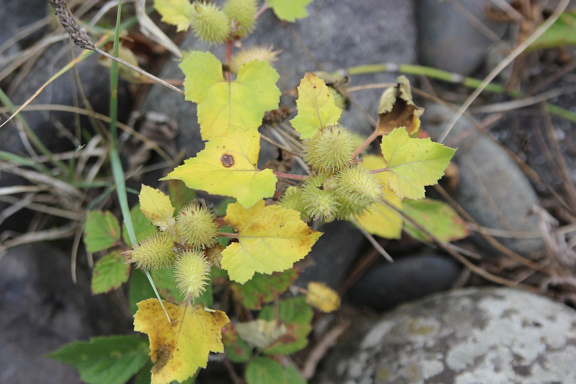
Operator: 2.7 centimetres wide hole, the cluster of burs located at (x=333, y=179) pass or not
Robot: No.
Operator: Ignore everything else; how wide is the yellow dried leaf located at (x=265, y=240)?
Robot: About 4.2 centimetres.
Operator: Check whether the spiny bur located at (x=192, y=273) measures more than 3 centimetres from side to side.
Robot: No.
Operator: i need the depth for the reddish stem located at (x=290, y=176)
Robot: About 28.3 centimetres.
